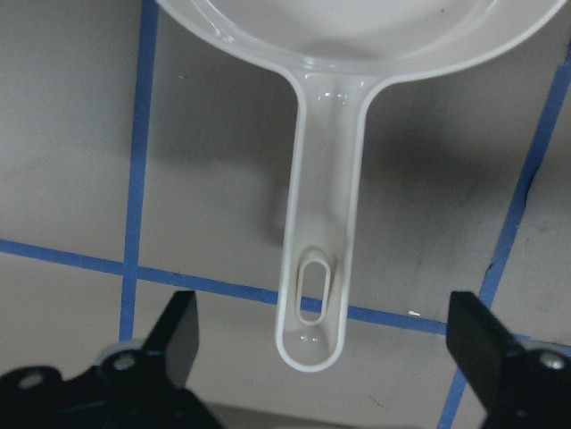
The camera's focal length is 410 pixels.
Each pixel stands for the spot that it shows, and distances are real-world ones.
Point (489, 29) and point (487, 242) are 12.5 centimeters apart.
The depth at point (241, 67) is 24.6 centimeters.
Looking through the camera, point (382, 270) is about 26.7 centimeters away.
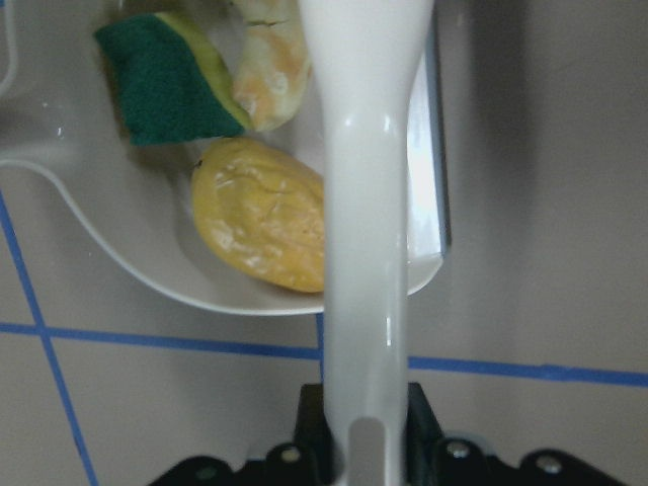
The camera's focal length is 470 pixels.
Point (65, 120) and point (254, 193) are 9.0 centimeters apart.
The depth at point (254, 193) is 22.6 centimeters.
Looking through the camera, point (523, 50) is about 21.9 centimeters away.
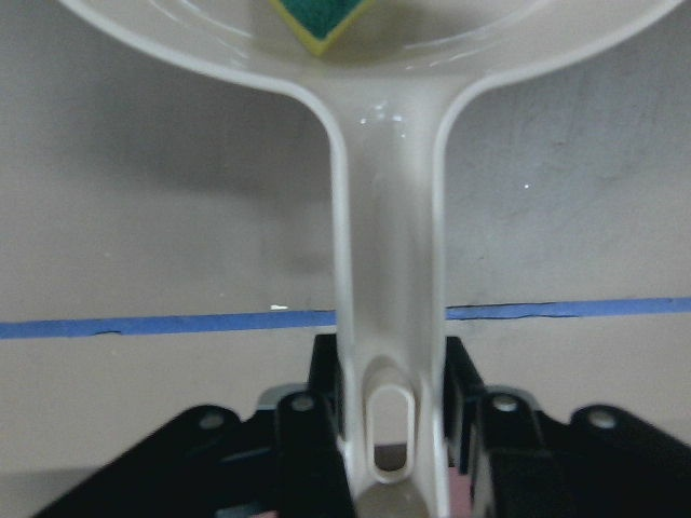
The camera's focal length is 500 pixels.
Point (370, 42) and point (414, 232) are 7.2 centimeters apart.
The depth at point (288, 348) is 25.4 centimeters.
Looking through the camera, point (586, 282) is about 25.6 centimeters away.
